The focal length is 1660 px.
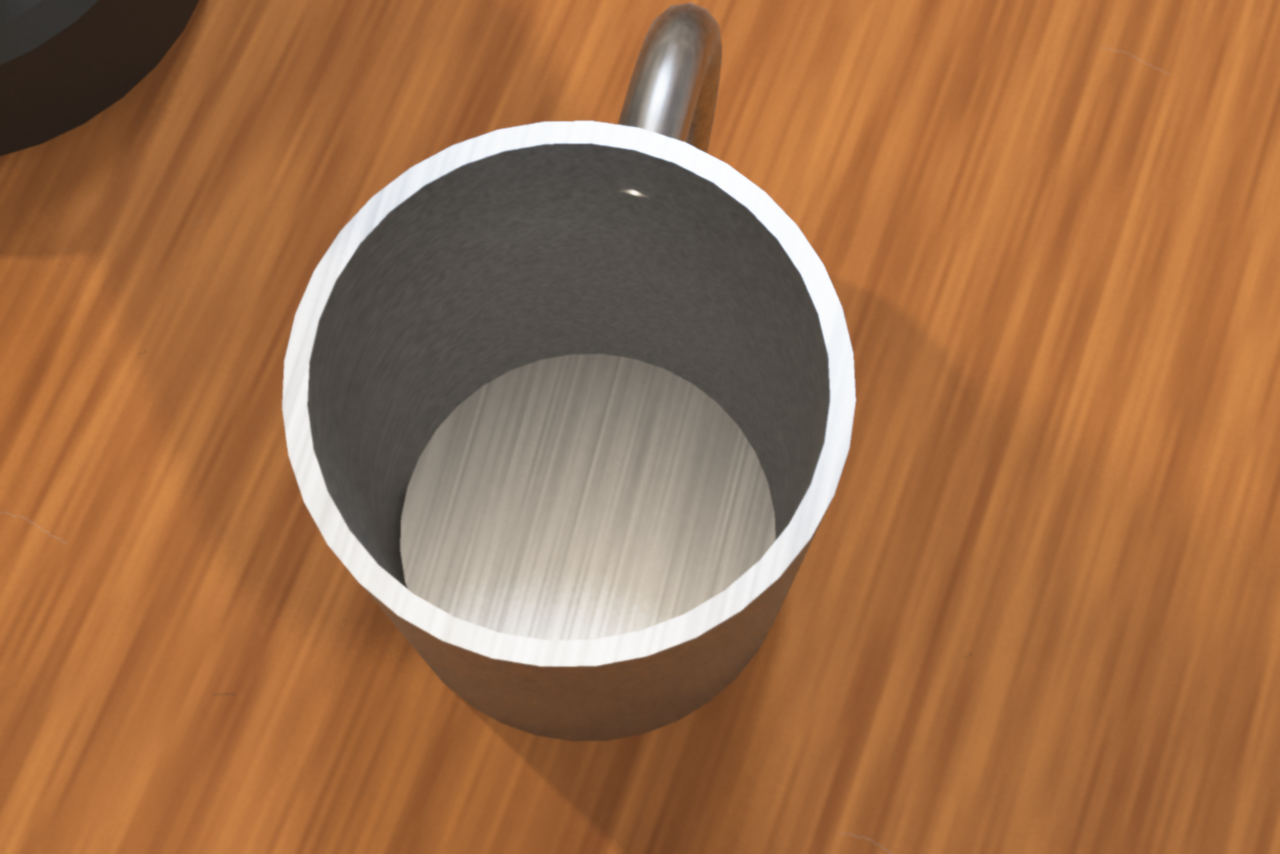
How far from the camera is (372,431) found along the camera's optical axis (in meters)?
0.247

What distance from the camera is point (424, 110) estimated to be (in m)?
0.309

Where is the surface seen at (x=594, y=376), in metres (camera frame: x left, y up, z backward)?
(0.008, 0.009, -0.290)

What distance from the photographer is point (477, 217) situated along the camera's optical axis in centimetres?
22.7

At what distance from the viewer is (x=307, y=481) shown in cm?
19.9

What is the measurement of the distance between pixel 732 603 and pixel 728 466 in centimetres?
9.2

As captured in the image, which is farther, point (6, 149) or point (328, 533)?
point (6, 149)

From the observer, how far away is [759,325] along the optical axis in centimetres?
23.8

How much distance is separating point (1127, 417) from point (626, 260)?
0.101 m

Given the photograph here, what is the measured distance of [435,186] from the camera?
0.212m

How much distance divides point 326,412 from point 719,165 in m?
0.060

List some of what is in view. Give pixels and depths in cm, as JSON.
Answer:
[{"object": "mug", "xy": [576, 406], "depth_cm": 28.8}]

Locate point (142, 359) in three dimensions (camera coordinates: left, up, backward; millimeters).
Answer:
(88, 12, -295)

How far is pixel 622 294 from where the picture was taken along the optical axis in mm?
261

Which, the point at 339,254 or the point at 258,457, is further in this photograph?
the point at 258,457

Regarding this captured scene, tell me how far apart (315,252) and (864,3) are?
114mm

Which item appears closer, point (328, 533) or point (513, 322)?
point (328, 533)

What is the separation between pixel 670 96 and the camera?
22.4 centimetres
